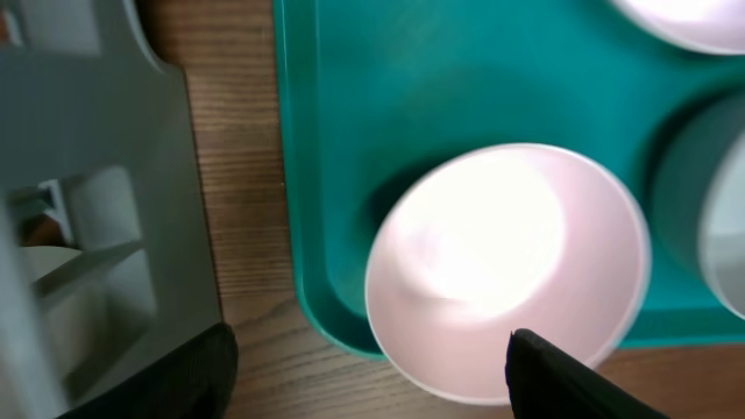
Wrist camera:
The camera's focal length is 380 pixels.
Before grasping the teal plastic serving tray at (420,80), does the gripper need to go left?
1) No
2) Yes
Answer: 1
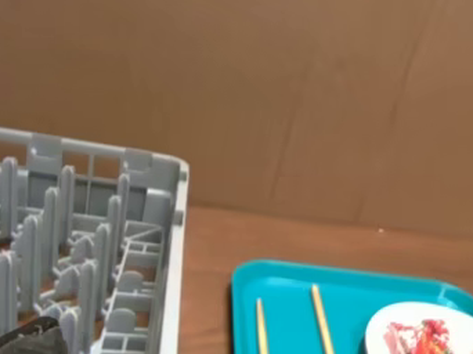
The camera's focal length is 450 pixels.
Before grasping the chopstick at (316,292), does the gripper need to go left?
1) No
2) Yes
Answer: 1
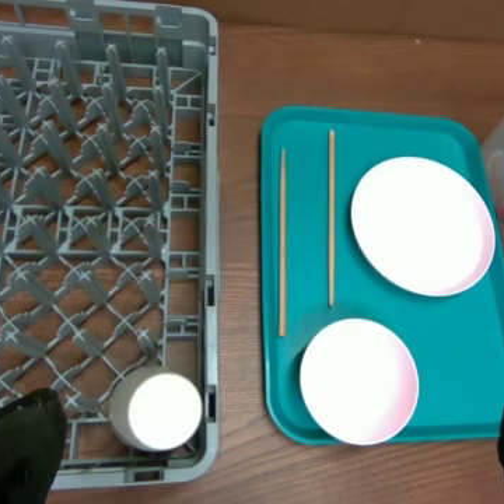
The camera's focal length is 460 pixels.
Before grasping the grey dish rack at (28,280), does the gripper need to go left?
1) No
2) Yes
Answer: 2
